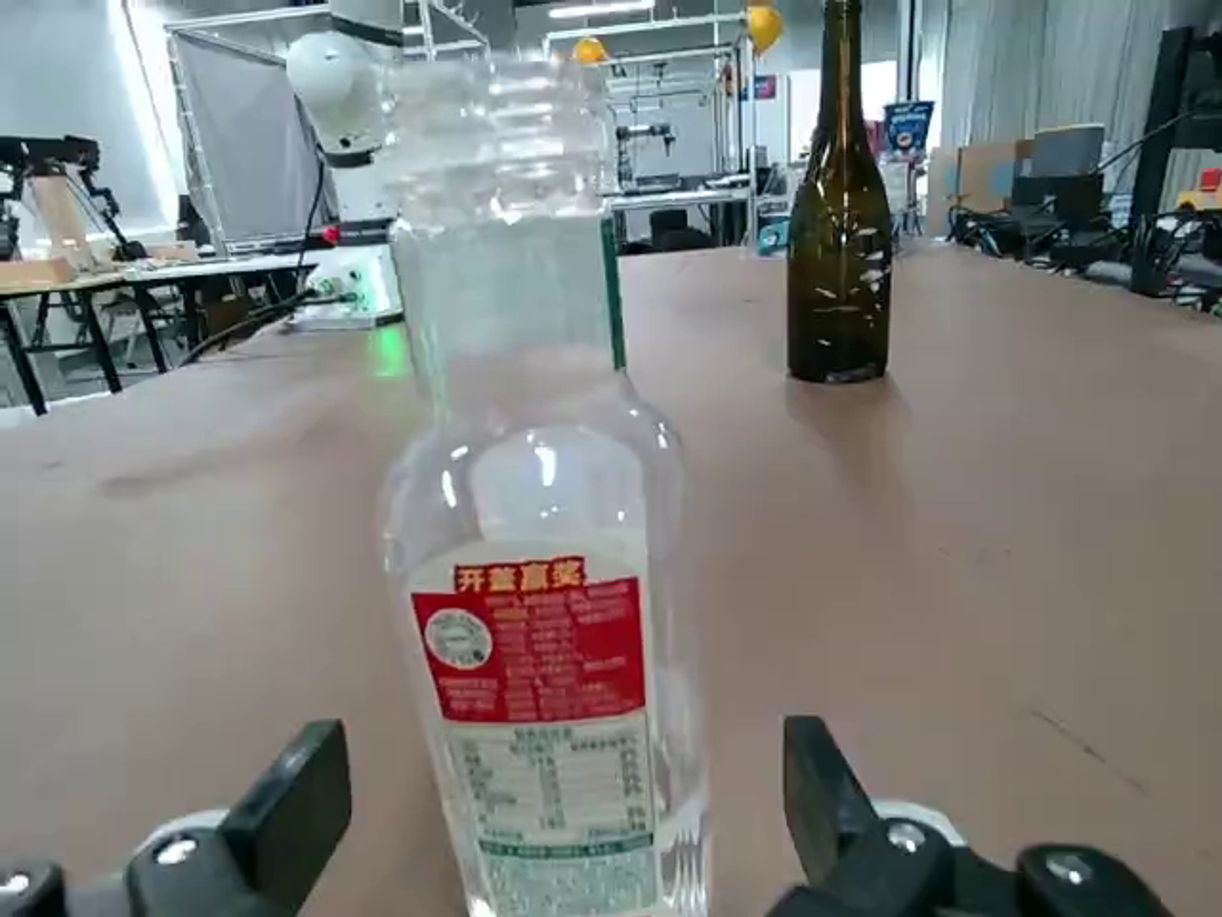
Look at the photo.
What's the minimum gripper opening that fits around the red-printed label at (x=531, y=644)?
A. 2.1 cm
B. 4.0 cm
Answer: B.
